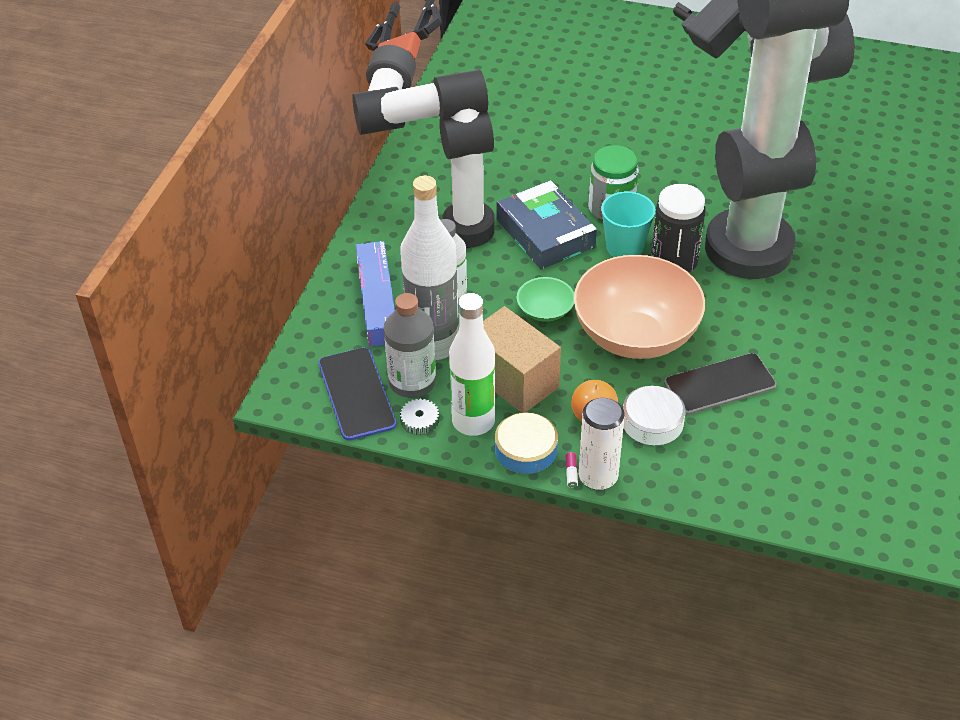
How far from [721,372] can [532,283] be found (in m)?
0.314

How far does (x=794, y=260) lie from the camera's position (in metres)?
2.115

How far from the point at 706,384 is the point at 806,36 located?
491mm

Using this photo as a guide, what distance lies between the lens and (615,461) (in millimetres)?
1784

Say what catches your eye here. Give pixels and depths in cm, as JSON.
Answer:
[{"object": "can", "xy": [653, 415], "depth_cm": 186.2}, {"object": "gear", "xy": [419, 416], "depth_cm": 191.1}]

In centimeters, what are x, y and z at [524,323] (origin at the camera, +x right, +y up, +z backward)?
(6.2, 5.1, -191.3)

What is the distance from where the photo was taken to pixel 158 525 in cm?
217.1

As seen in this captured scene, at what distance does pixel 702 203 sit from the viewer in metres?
2.012

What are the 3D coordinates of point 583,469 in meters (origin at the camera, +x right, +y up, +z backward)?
(0.136, -0.144, -1.803)

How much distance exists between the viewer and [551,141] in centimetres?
231.7

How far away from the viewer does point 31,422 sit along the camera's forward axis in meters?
2.733

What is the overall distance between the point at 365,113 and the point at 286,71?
0.304 metres

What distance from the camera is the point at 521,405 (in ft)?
6.238

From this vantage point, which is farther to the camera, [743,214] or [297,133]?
[297,133]

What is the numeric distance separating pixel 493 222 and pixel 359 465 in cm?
70.9

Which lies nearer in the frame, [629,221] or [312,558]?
[629,221]

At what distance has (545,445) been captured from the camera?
182.9 cm

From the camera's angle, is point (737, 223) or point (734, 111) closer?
point (737, 223)
